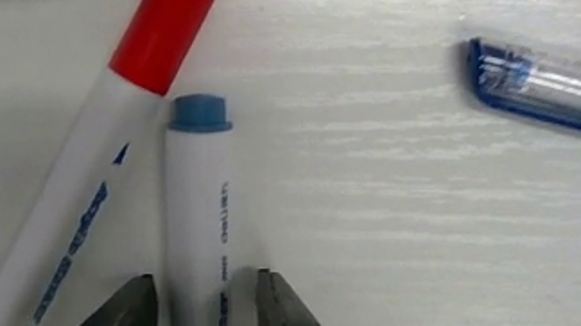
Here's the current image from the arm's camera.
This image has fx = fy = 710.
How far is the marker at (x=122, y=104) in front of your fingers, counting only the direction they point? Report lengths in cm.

2.3 centimeters

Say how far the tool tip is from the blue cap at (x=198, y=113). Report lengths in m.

0.037 meters

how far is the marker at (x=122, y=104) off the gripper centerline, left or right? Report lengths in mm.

left: 16 millimeters

